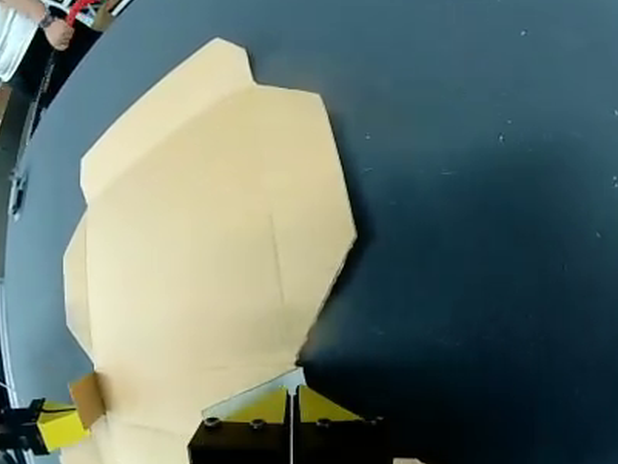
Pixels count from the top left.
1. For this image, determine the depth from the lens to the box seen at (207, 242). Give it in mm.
155 mm, roughly.
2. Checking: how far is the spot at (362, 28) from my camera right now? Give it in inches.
Close to 5.3 in.
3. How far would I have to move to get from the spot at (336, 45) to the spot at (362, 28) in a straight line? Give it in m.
Around 0.016 m.
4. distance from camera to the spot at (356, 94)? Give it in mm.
The spot at (356, 94) sits about 130 mm away.
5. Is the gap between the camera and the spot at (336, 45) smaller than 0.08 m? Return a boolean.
false
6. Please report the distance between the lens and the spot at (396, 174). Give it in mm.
That's 116 mm.
